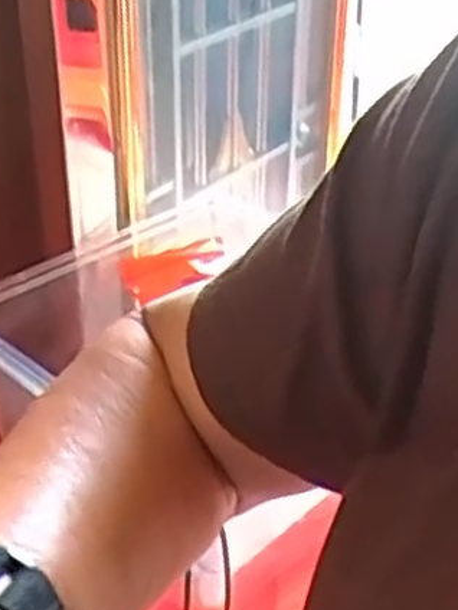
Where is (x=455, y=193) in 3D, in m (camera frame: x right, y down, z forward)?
(0.058, -0.028, 0.241)

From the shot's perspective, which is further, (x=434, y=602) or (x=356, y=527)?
(x=356, y=527)

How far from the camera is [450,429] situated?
237 millimetres

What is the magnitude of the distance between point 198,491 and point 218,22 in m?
0.643

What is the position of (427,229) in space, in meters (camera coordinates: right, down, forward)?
(0.052, -0.020, 0.249)

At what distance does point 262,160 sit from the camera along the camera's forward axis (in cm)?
104.3

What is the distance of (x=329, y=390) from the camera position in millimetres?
299

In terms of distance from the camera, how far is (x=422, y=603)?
218 millimetres

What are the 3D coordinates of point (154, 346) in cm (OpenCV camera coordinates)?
(-2.8, 1.6, 37.0)

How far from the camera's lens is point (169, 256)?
0.879 meters

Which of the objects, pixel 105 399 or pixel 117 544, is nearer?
pixel 117 544

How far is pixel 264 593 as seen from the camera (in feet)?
2.347

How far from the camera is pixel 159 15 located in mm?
817

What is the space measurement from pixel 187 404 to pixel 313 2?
0.746 meters

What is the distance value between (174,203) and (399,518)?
71.8 cm

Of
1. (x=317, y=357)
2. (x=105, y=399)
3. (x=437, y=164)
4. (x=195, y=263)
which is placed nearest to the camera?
(x=437, y=164)

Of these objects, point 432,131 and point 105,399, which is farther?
point 105,399

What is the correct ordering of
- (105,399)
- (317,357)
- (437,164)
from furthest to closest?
(105,399), (317,357), (437,164)

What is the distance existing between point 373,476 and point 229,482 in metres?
0.132

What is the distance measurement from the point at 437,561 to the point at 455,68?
0.412 ft

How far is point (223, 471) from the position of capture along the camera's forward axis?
377 millimetres

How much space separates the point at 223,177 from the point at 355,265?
0.736 m

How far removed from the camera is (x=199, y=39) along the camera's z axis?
2.907 ft
